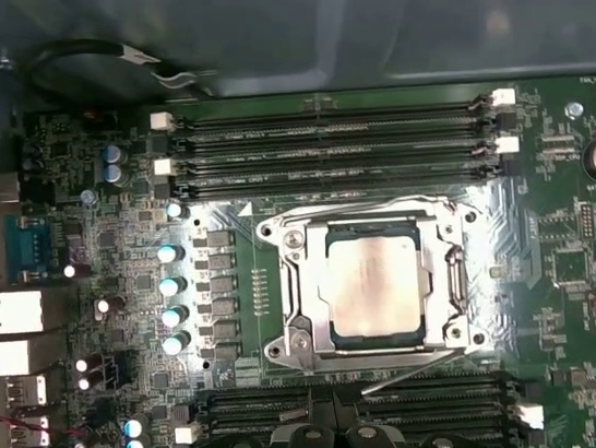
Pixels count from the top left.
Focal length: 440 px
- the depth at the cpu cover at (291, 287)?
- 0.195 m
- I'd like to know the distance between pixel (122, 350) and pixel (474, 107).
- 0.195 m
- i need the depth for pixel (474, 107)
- 0.195 m
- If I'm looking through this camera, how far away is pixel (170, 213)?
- 0.194 m
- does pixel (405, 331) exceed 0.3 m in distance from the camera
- Nope
